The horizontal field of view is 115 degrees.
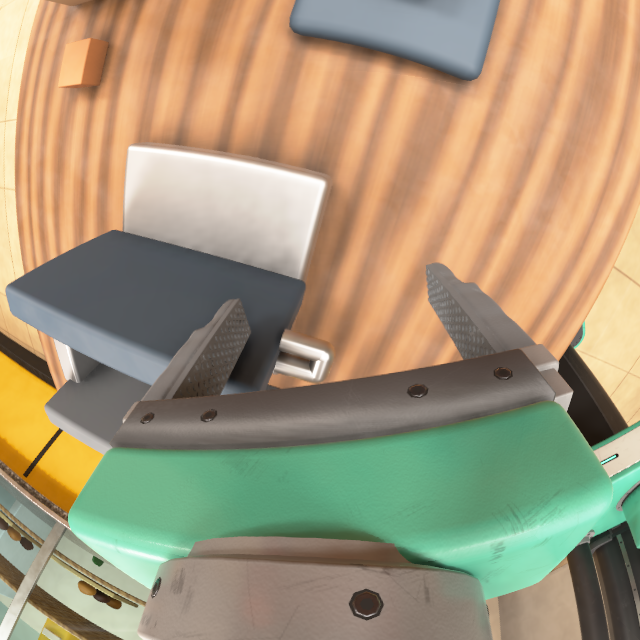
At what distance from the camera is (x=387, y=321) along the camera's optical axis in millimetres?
356

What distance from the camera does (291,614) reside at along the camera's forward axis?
0.080 feet

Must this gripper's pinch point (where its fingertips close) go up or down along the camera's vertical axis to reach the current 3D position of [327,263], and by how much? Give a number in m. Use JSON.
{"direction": "up", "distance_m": 0.048}

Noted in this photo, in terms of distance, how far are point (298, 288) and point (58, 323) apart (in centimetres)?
19.6

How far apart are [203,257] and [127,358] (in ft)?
0.461

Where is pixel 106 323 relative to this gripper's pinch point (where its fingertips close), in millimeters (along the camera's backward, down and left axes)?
(14, 14, 144)

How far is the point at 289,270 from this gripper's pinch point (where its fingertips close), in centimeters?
12.5

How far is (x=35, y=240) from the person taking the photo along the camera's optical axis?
1.219 ft

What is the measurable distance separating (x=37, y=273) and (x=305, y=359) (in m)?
0.236

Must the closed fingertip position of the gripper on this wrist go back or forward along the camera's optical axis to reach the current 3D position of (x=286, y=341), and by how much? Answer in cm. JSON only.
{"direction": "forward", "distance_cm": 2.4}

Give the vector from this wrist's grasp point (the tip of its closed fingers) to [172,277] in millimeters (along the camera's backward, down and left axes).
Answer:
(-53, -23, 128)

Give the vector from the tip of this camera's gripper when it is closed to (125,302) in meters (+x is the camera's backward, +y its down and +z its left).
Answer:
(-0.009, 0.000, 0.144)

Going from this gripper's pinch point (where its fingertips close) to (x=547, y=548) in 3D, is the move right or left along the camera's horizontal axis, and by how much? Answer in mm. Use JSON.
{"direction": "right", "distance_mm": 30}

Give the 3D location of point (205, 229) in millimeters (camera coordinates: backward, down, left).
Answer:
(-289, -88, 112)

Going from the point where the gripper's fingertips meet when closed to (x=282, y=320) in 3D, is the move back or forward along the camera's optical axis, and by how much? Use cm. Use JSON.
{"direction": "forward", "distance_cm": 4.3}

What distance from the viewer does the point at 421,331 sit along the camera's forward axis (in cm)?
35.6

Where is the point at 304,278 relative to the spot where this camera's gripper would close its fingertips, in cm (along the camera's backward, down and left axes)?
(-12.4, -2.9, 2.3)

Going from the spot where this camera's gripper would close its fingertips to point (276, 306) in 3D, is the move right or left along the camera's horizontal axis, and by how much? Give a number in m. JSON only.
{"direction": "left", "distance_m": 0.041}

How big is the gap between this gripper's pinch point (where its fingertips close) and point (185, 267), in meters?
0.148

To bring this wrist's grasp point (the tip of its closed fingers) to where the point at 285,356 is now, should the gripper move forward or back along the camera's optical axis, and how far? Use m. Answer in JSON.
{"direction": "forward", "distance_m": 0.037}
